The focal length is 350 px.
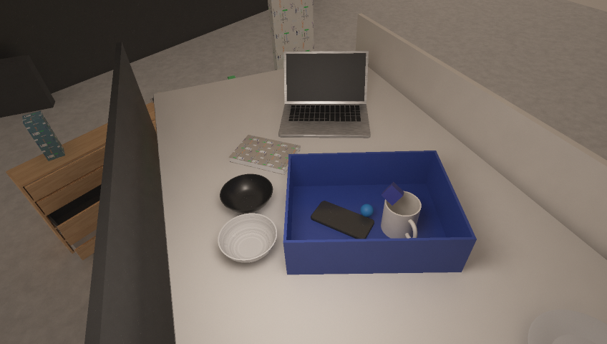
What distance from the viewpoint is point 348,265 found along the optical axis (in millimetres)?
780

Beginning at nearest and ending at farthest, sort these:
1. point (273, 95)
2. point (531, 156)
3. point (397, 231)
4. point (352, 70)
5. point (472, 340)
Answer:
point (472, 340)
point (397, 231)
point (531, 156)
point (352, 70)
point (273, 95)

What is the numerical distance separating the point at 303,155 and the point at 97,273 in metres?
0.55

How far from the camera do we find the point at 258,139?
1.18 meters

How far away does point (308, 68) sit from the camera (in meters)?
1.33

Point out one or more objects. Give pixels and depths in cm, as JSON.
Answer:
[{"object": "block", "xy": [392, 193], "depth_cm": 81.9}, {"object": "mug", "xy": [401, 223], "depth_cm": 82.3}, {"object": "bowl", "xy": [248, 237], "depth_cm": 88.7}, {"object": "phone", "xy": [343, 220], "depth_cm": 91.0}]

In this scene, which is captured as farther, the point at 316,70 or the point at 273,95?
the point at 273,95

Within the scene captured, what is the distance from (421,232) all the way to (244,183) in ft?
1.65

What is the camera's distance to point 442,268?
0.79 meters

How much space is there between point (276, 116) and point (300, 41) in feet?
4.73

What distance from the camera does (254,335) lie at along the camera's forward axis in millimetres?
704

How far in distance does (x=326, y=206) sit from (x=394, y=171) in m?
0.22

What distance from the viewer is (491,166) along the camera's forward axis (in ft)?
3.49

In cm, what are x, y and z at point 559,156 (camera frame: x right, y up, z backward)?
(63.6, 3.8, -86.3)

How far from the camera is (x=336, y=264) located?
2.555ft

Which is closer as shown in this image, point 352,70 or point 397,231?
point 397,231

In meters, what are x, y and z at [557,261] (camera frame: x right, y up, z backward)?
(0.589, -0.207, -0.807)

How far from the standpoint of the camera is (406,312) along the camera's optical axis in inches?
28.66
